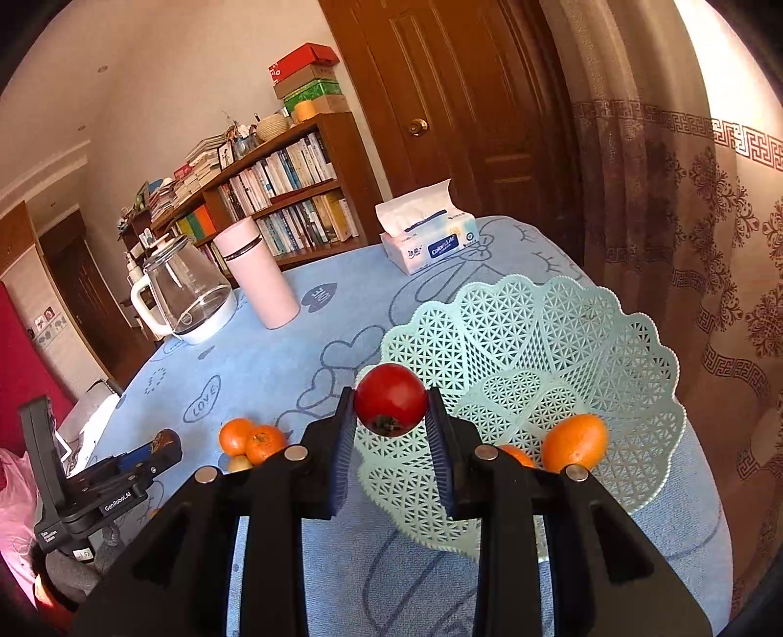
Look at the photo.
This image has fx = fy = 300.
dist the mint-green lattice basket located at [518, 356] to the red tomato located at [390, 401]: 7 in.
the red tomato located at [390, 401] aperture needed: 1 in.
